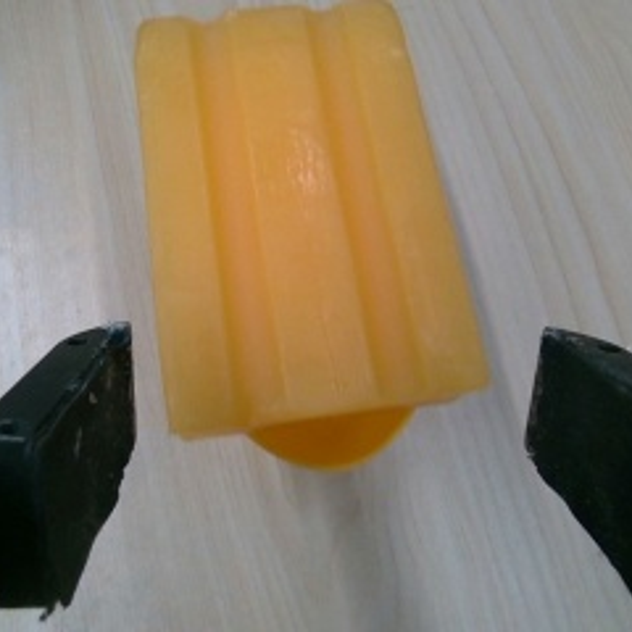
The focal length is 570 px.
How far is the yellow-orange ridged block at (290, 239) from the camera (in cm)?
13.2
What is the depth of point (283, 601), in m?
0.19
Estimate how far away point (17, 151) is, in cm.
23.6
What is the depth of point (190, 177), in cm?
13.7
